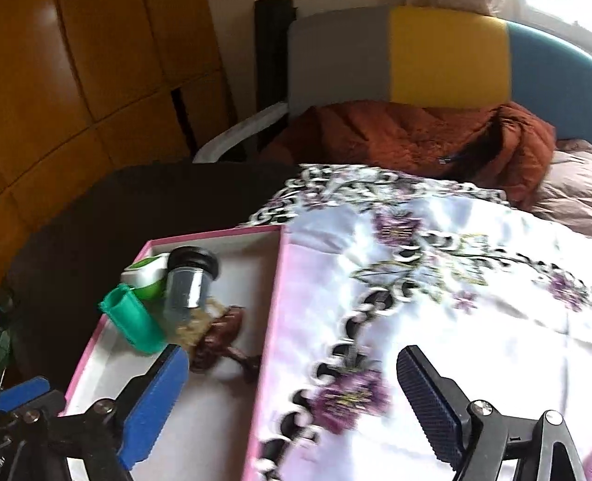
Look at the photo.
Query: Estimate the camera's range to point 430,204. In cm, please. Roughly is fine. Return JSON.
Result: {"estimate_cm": 36}
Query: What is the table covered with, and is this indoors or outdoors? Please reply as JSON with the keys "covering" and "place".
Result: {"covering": "white cloth with purple flowers", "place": "indoors"}
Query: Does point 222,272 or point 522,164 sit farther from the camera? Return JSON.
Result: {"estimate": "point 522,164"}
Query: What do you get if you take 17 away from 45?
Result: 28
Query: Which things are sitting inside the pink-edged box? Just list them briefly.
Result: green cup-like object, clear container with black top, green and white item, brown object
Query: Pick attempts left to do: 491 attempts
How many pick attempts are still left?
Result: There are 491 attempts left.
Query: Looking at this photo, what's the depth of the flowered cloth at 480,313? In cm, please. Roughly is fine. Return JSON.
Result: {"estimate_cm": 22}
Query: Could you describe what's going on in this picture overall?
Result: A two-fingered gripper with blue pads is open above a table indoors. A shallow box holding a few small objects is on the left, and a patterned cloth covers much of the rest. Behind the table is a seat with a multicoloured back and a rust-coloured garment lying on it.
